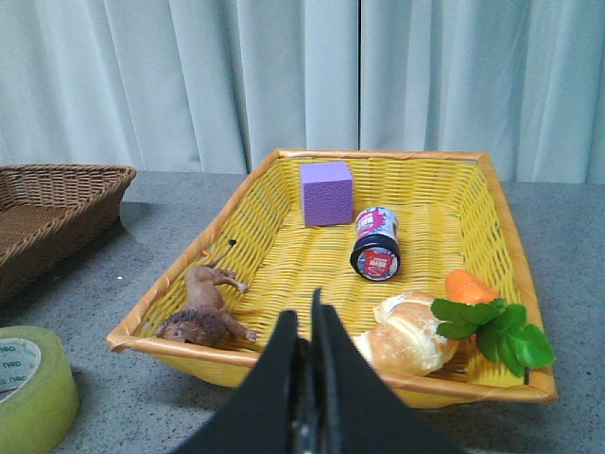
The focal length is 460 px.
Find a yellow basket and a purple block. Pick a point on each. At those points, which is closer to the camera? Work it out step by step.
Yellow basket: pixel (446, 199), depth ≈ 60.7 cm
Purple block: pixel (326, 182), depth ≈ 54.7 cm
Depths: 54.7 < 60.7
Closer: purple block
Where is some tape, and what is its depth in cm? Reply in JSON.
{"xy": [39, 392], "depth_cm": 31.4}
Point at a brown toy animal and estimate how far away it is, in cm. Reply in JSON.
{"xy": [200, 323], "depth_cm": 35.3}
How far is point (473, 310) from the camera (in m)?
0.300
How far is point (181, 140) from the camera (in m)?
0.810
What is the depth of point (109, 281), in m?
0.517
